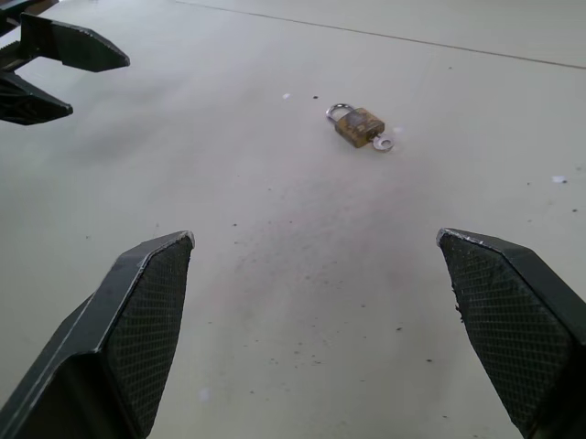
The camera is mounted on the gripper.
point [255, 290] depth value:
0.19 m
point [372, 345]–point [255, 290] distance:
0.07 m
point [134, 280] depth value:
0.07 m
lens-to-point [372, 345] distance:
0.15 m
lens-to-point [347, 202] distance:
0.21 m
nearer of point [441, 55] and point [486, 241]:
Point [486, 241]
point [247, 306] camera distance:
0.18 m
